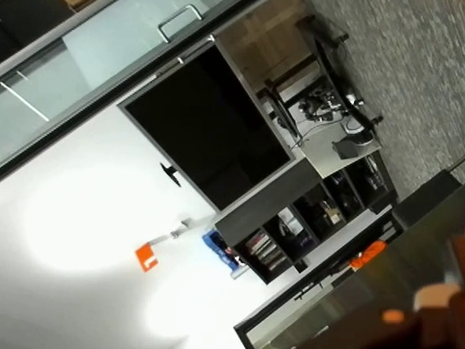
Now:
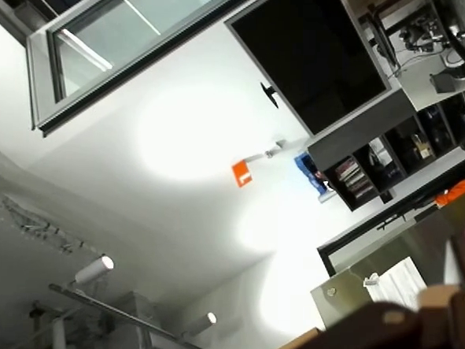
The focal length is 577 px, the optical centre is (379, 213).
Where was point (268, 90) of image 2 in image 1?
[169, 169]
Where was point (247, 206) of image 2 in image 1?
[154, 291]
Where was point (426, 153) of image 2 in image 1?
[336, 218]
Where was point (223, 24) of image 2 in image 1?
[116, 107]
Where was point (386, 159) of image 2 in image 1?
[297, 228]
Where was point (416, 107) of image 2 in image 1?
[322, 174]
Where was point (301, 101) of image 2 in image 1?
[205, 177]
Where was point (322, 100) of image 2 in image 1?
[226, 175]
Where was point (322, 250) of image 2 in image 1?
[239, 329]
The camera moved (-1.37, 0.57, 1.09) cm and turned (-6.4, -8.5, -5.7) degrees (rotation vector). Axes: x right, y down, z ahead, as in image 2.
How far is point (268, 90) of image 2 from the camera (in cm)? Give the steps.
Same point in image 1: (169, 169)
Lens distortion: small
With the camera's turn undone = (169, 169) rotated by (6.4, 8.5, 5.7) degrees = (267, 90)
Disparity in x = 267 - 268 = -1 px, too small to triangulate
Depth by eye ≈ 488.8 cm
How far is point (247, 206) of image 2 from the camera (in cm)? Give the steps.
Same point in image 1: (154, 291)
Lens distortion: small
With the camera's turn undone = (154, 291) rotated by (6.4, 8.5, 5.7) degrees = (246, 207)
Disparity in x = 246 - 247 = -1 px, too small to triangulate
Depth by eye ≈ 584.6 cm
